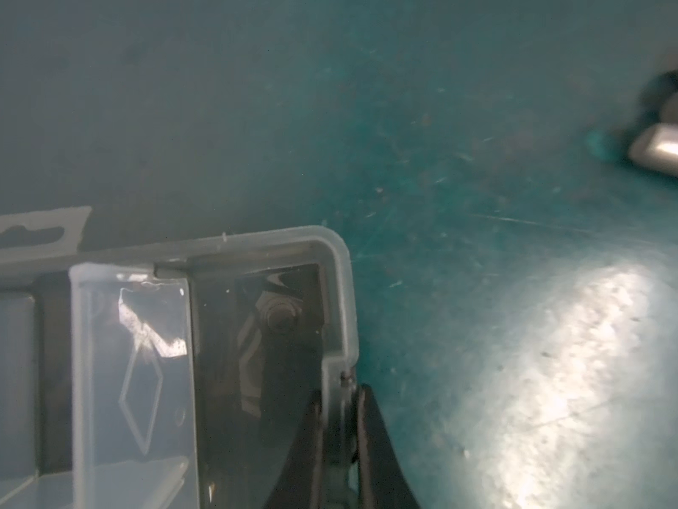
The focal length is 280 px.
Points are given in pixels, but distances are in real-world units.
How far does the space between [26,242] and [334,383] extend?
163mm

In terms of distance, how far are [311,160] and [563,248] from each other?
109 mm

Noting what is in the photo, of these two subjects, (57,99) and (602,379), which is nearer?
(602,379)

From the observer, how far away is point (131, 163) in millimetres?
133

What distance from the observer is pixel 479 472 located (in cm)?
11.3

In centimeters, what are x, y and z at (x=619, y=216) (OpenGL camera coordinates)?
(11.1, 1.4, -11.2)

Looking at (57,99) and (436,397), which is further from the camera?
(57,99)

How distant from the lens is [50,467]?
12.3cm

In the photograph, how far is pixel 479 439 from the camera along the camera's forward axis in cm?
11.3

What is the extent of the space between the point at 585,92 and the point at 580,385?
110mm

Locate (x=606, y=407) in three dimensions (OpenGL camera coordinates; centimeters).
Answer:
(10.2, -5.4, -10.9)

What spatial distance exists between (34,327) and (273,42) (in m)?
0.160

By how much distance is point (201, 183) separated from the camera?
12.9 cm

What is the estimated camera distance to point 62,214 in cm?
13.5

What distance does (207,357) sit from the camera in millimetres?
120

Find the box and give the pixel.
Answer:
[343,299]

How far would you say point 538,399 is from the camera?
11.2 cm
